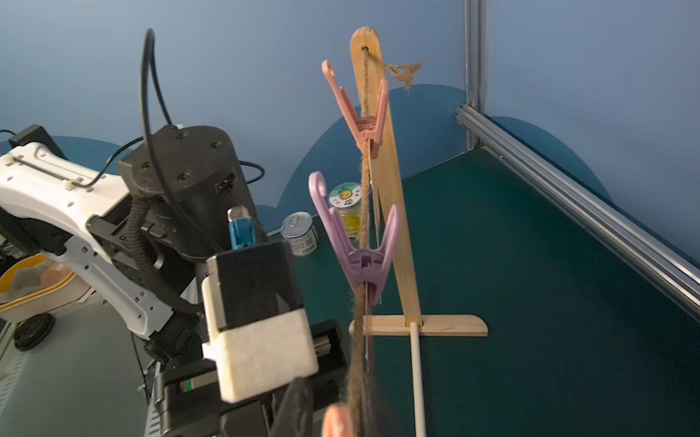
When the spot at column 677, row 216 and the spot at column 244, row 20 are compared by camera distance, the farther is the spot at column 244, row 20.
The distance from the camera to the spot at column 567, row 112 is 62.8 centimetres.
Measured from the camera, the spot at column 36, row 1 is 51.3 centimetres away.
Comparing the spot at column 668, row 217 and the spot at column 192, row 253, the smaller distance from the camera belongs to the spot at column 192, row 253.
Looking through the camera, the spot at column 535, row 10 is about 60.7 centimetres away.
